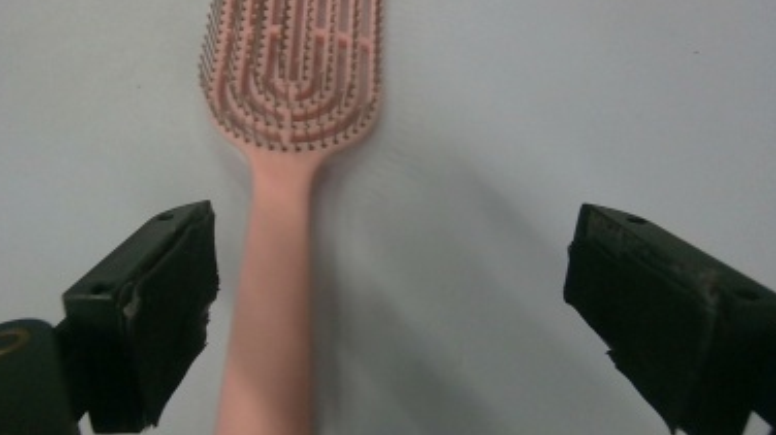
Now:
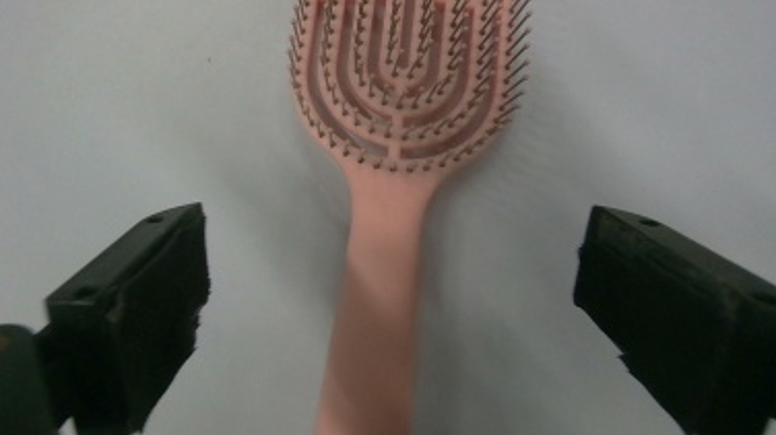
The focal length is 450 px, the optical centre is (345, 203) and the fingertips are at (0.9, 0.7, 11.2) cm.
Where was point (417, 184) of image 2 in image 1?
[304, 160]
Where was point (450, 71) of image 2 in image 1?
[329, 82]
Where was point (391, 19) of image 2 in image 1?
[281, 47]
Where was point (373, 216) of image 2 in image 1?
[269, 187]
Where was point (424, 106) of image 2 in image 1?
[309, 106]
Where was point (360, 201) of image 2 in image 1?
[258, 176]
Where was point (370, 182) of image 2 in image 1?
[266, 160]
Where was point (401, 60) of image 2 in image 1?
[291, 76]
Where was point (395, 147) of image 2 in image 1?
[286, 134]
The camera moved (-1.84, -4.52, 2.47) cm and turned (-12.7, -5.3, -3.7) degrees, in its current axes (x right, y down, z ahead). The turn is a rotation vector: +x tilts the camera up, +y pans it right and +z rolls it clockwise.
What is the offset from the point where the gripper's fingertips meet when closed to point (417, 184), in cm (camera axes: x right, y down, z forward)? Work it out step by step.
In image 1: (304, 160)
Lens distortion: small
With the camera's turn undone = (304, 160) rotated by (12.7, 5.3, 3.7) degrees = (351, 54)
Parallax in y = 54 - 184 = -130 px
Pixels from centre = 54 - 203 = -149 px
Depth = (focal length × move down - pixels from centre × move ahead) / parallax = (450 × (-4.52) - (-149) × 2.47) / (-130) = (-2034 - (-368.03)) / (-130) = -1665.97 / (-130) = 12.8 cm
Right of the camera = (x - centre x) × depth / focal length = (417 - 345) × 12.8 / 450 = 2.0 cm
Down from the camera = (y - centre y) × depth / focal length = (184 - 203) × 12.8 / 450 = -0.5 cm
Offset = (right, down, depth) - fingertips = (2.0, -0.5, 12.8) - (0.9, 0.7, 11.2) = (1.1, -1.2, 1.6) cm
Between the fingers? no
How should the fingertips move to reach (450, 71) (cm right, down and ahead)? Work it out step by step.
In image 1: (329, 82)
Lens distortion: small
With the camera's turn undone = (329, 82) rotated by (12.7, 5.3, 3.7) degrees = (383, -34)
Parallax in y = -34 - 71 = -105 px
Pixels from centre = -34 - 203 = -237 px
Depth = (focal length × move down - pixels from centre × move ahead) / parallax = (450 × (-4.52) - (-237) × 2.47) / (-105) = (-2034 - (-585.39)) / (-105) = -1448.61 / (-105) = 13.8 cm
Right of the camera = (x - centre x) × depth / focal length = (450 - 345) × 13.8 / 450 = 3.2 cm
Down from the camera = (y - centre y) × depth / focal length = (71 - 203) × 13.8 / 450 = -4.0 cm
Offset = (right, down, depth) - fingertips = (3.2, -4.0, 13.8) - (0.9, 0.7, 11.2) = (2.3, -4.7, 2.6) cm
Between the fingers? no
